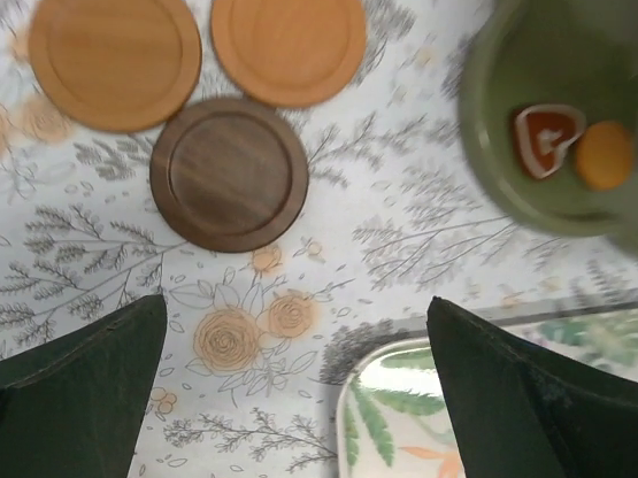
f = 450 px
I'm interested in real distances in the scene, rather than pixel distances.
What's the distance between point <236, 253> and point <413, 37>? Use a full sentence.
From point <236, 253> to point <413, 37> it is 0.170 metres.
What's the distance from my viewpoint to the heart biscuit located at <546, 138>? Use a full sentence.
The z-distance from the camera to the heart biscuit located at <546, 138> is 0.287 metres.
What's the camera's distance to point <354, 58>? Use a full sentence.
By my estimate, point <354, 58> is 0.269 metres from the camera.
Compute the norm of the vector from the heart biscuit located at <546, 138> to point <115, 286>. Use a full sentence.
The 3D distance between the heart biscuit located at <546, 138> and point <115, 286> comes to 0.276 metres.
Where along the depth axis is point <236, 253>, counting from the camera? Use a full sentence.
Point <236, 253> sits 0.262 metres from the camera.
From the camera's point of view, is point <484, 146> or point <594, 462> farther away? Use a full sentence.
From the camera's viewpoint, the farther of point <594, 462> and point <484, 146> is point <484, 146>.
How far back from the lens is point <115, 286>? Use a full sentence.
Point <115, 286> is at a depth of 0.254 metres.
